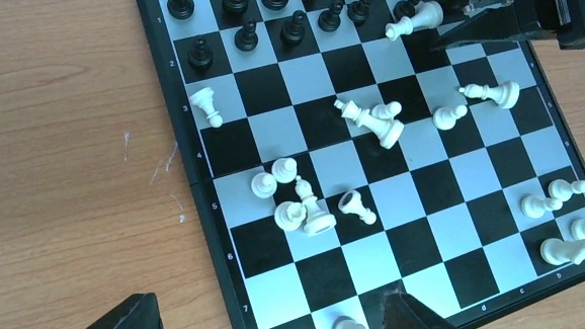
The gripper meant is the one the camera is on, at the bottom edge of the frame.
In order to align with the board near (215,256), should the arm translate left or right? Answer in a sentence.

The board near (215,256) lies to the gripper's left.

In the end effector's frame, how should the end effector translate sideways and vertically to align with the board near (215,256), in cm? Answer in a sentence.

The in-plane displacement from the gripper axis to the board near (215,256) amounts to 3.4 cm left and 7.3 cm down.

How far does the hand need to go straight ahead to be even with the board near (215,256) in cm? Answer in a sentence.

Measured along the approach axis, the fingertips are short of the board near (215,256) by 12.3 cm.

